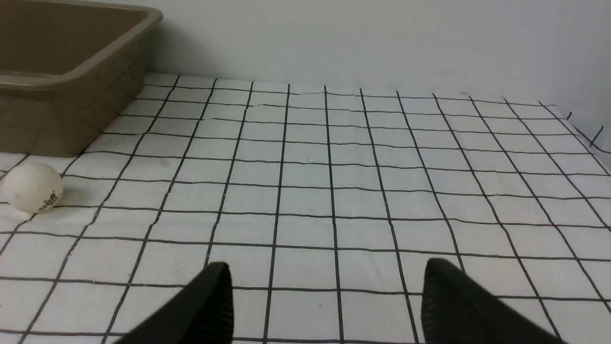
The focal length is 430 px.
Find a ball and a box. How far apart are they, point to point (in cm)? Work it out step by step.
Ball: pixel (32, 188), depth ~ 31.3 cm
Box: pixel (71, 110), depth ~ 35.9 cm
Offset in the image plane ~ 6.3 cm
Depth offset = 35.9 - 31.3 = 4.6 cm
Distance = sqrt(offset in the image plane**2 + depth offset**2) = sqrt(6.3**2 + 4.6**2) = 7.8 cm
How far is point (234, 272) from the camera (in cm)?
30.6
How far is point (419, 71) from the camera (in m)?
0.56
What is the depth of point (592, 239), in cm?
37.6
